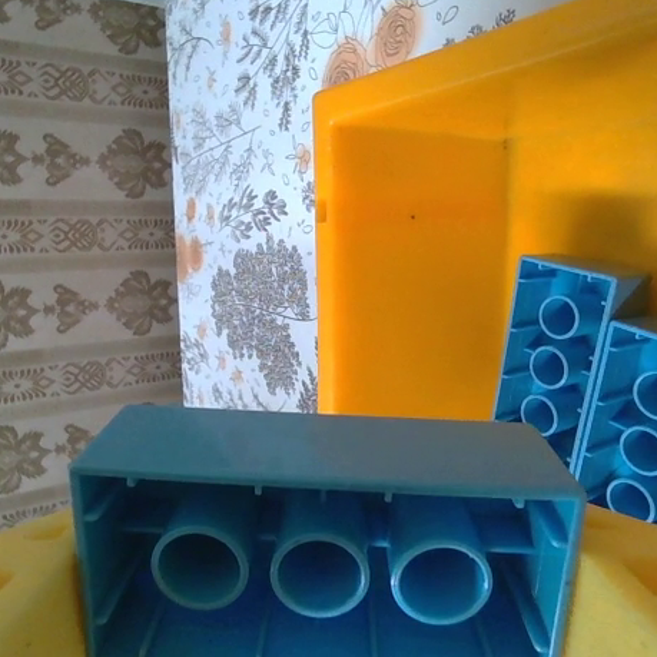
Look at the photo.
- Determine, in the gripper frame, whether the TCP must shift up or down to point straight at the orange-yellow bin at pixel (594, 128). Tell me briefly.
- Move the gripper up.
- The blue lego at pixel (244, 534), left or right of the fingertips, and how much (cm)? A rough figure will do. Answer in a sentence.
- The off-center distance of the blue lego at pixel (244, 534) from the gripper centerline is 1 centimeter to the left.
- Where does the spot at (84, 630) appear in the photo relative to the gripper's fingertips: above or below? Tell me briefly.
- In the photo, the spot at (84, 630) is below the gripper's fingertips.
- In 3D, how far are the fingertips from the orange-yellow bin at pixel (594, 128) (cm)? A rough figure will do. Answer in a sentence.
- The distance separating the orange-yellow bin from the fingertips is 14 centimeters.
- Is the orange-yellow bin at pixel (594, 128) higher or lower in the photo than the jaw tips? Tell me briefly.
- The orange-yellow bin at pixel (594, 128) is higher in the photo.
